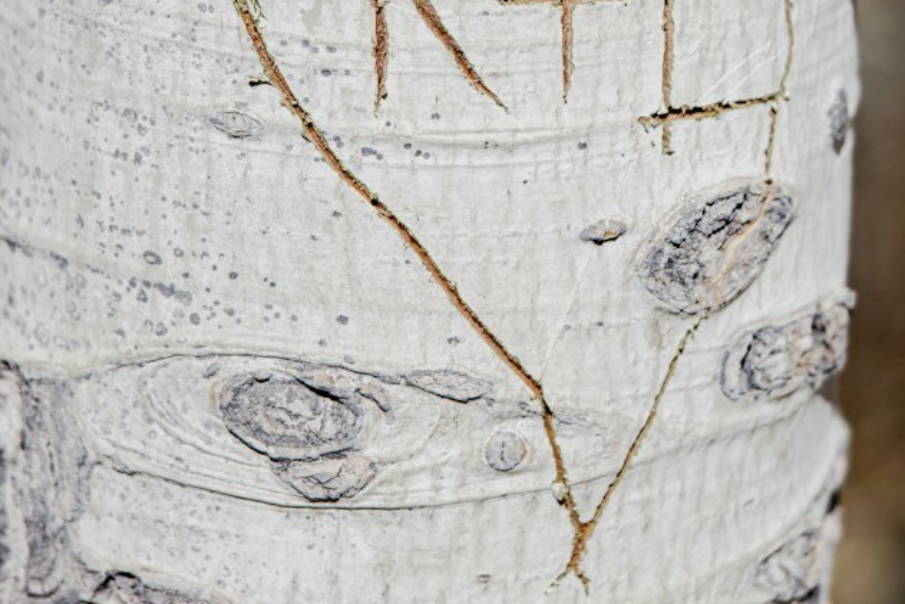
- Please report the distance between the lens and the point at (766, 578). In m, please.
- about 0.818 m
- The carved heart — depth, in m?
- about 0.730 m
- Is distance camera to the dark bark knot near (300, 432) smaller than 2 m? Answer yes or no.
- yes
- what depth is the point at (42, 396) at
In m, please.
- about 0.783 m
- what depth is the point at (250, 215) at
In m, please.
- about 0.739 m
- Compute the depth of the point at (360, 524) in camera coordinates. In m, please.
- about 0.752 m
